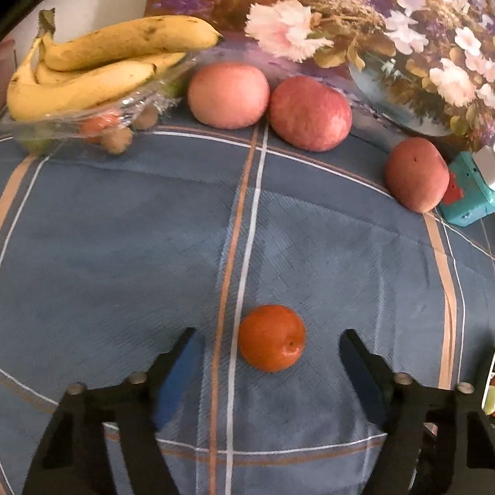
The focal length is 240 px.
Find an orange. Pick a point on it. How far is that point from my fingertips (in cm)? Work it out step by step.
Where the fingertips would meet: at (267, 328), depth ≈ 13.1 cm
Orange: at (272, 337), depth ≈ 11.0 cm
Forward = object depth − fingertip depth = 11.0 − 13.1 = -2.1 cm
Right of the fingertips ≈ 0.2 cm
Down from the fingertips ≈ -0.1 cm
Total distance = √(forward² + right² + down²) = √((-2.1)² + 0.2² + (-0.1)²) = 2.1 cm
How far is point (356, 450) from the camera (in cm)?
12.3
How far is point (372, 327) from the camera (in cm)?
15.6
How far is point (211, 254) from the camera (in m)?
0.140
